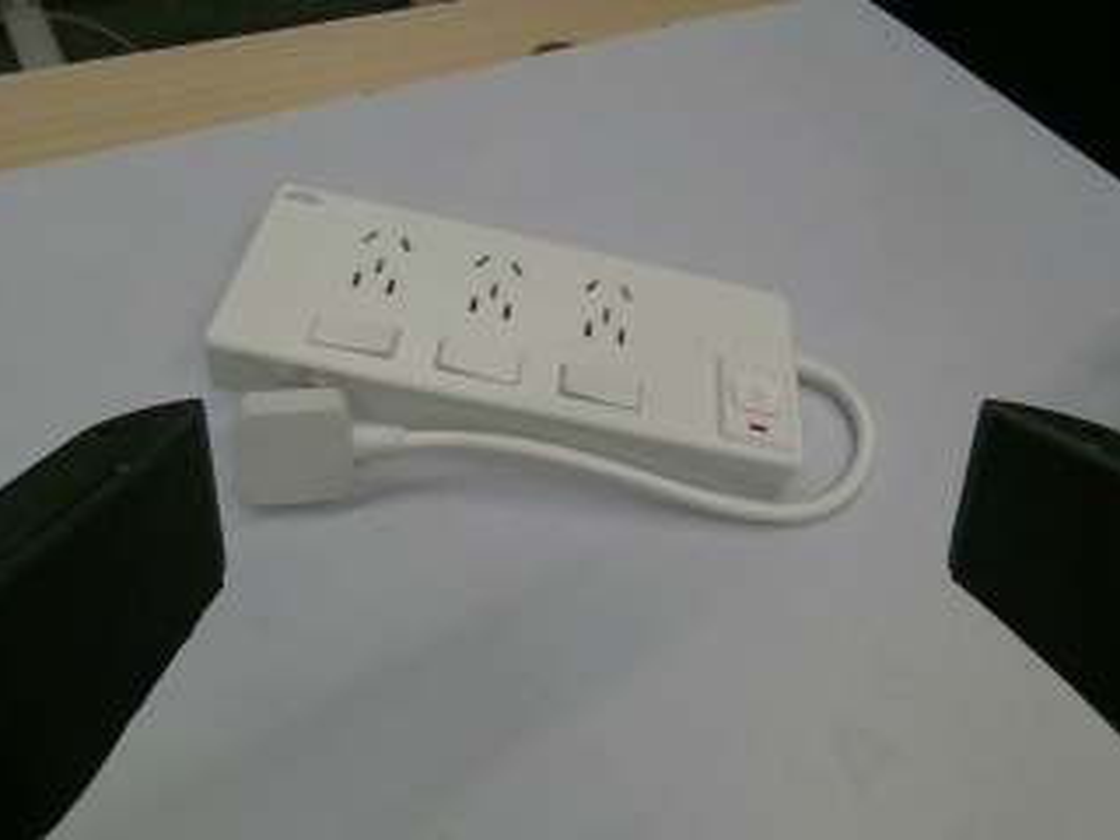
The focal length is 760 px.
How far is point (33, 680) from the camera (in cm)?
6.0
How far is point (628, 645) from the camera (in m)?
0.245
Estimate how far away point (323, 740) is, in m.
0.215
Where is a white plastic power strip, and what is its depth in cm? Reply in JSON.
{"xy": [481, 330], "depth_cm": 27.7}
